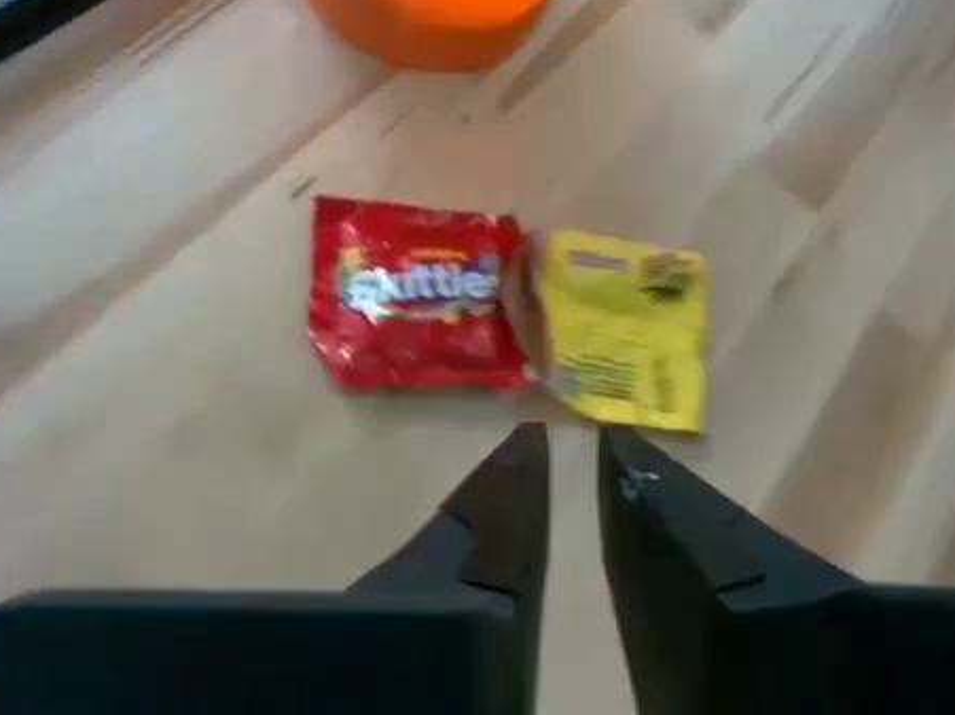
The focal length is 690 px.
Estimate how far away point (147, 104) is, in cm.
25.2
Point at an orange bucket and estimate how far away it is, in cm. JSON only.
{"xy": [435, 9], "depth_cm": 25.0}
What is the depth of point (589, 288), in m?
0.259
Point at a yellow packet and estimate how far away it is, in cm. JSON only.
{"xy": [623, 292], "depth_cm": 26.3}
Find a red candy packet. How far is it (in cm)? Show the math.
Position in the image: (411, 331)
Endpoints: (310, 292), (500, 292)
Span in the image = 500 - 310 = 190 px
Real span ~ 6.7 cm
Depth = focal length * real span / span in the image = 690 * 6.7 / 190 = 24.3 cm
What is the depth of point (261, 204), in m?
0.251
